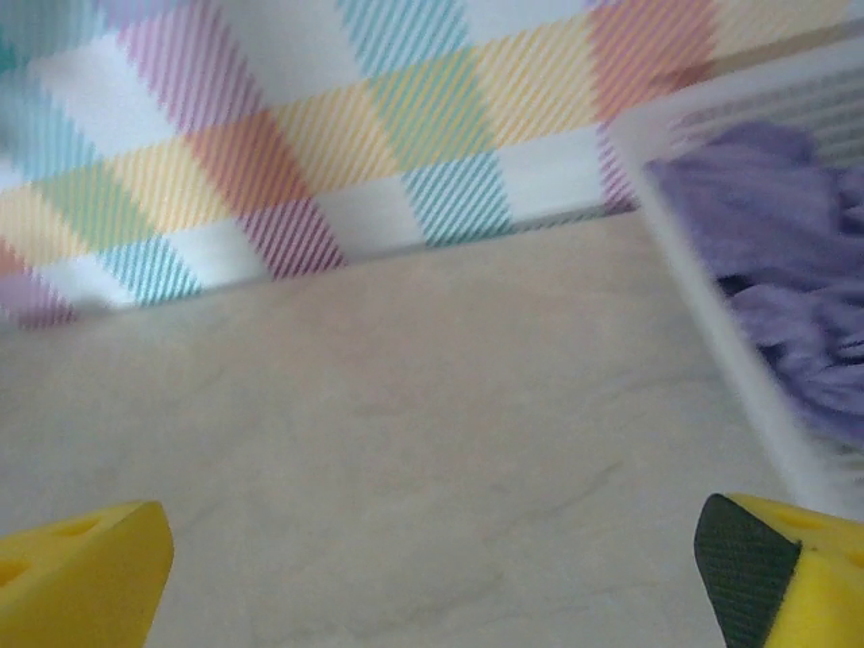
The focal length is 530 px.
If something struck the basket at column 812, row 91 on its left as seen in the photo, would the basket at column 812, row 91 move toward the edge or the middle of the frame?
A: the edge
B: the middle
A: the edge
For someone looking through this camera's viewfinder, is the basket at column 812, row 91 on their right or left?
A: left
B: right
B: right
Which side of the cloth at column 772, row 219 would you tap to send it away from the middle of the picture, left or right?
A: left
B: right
A: left
